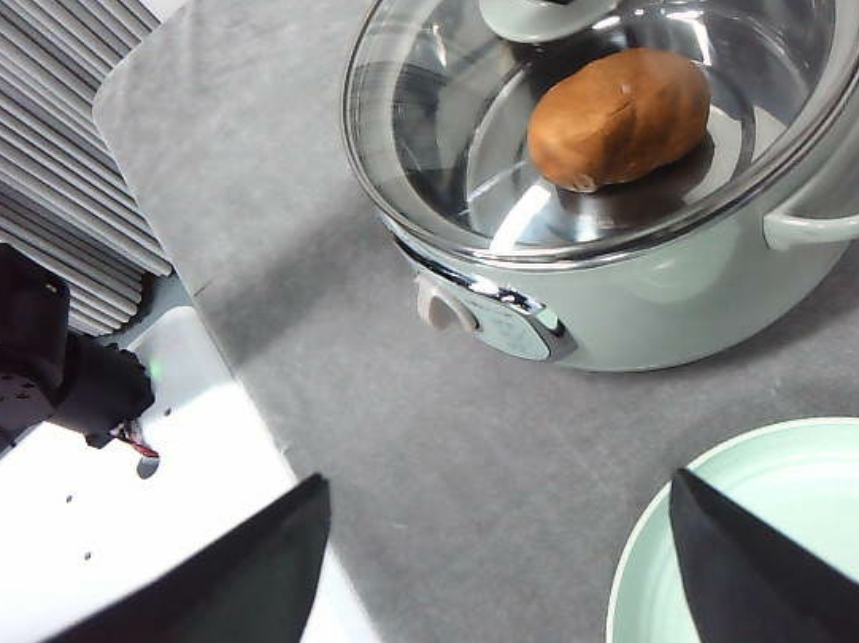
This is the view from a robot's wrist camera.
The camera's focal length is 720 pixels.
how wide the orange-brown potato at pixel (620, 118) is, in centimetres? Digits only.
6.3
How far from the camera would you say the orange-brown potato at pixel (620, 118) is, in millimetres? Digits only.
343
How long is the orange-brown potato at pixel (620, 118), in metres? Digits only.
0.093
